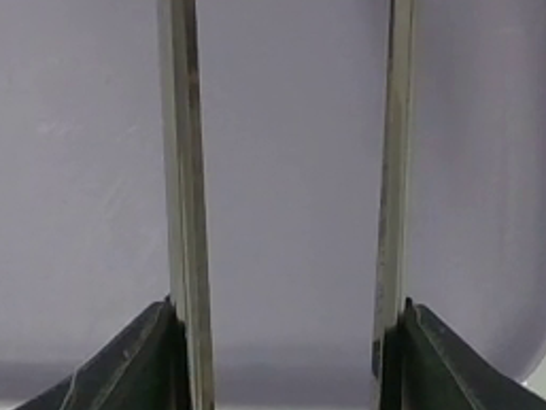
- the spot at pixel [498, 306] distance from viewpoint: 22.9 centimetres
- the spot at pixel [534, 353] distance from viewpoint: 22.7 centimetres
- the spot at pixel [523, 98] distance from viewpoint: 21.1 centimetres
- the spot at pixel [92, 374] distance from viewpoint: 10.9 centimetres
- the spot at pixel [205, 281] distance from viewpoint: 24.1 centimetres
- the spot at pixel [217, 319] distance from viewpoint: 24.4 centimetres
